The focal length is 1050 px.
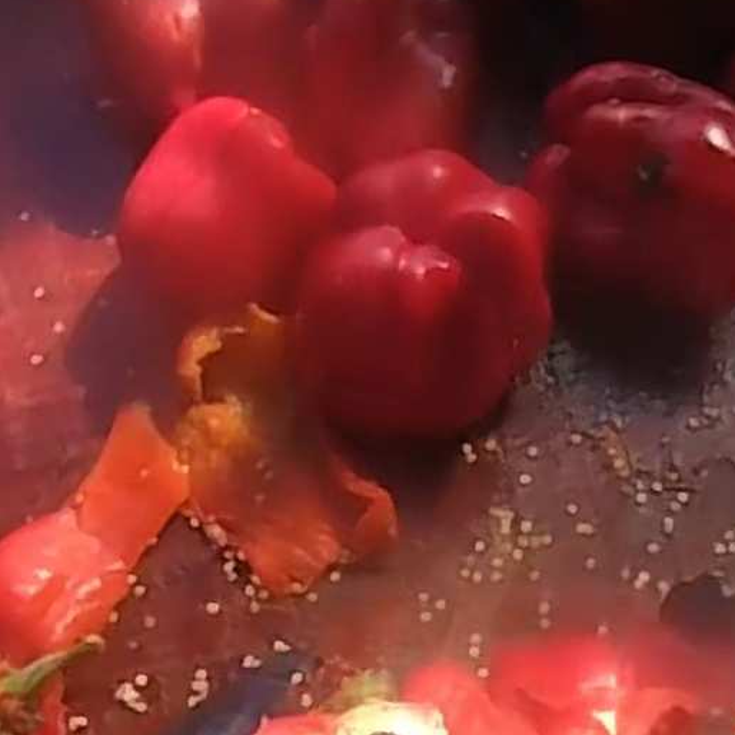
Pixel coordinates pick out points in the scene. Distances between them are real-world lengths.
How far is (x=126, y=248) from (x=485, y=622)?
199mm

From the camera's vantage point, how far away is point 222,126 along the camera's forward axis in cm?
40.9

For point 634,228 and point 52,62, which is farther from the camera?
point 52,62

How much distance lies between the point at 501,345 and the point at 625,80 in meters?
0.124

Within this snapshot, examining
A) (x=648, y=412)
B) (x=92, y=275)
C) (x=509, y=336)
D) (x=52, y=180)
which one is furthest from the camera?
(x=52, y=180)

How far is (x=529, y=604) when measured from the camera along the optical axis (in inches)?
14.74

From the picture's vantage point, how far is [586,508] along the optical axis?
0.391m

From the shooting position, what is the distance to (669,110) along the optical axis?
1.299ft

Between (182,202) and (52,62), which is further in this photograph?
(52,62)

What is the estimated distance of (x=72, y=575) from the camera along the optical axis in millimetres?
382

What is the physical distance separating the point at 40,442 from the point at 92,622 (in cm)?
8.2

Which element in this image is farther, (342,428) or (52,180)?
(52,180)

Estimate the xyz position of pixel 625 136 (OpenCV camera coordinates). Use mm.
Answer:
(98, -87, 395)

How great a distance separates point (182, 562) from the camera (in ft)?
1.283

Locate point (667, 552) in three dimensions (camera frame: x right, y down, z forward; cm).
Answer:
(11.0, 6.8, 37.9)

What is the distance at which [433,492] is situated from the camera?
39.8 centimetres

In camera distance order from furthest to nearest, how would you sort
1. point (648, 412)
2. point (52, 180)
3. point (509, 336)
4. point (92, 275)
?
point (52, 180), point (92, 275), point (648, 412), point (509, 336)

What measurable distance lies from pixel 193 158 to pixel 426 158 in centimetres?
9.2

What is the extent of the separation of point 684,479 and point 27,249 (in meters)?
0.295

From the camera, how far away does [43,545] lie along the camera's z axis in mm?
385

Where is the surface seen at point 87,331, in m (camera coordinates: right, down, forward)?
(-0.115, -0.015, 0.444)

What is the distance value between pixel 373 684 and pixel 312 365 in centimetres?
12.5

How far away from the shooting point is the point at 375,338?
36.5 cm
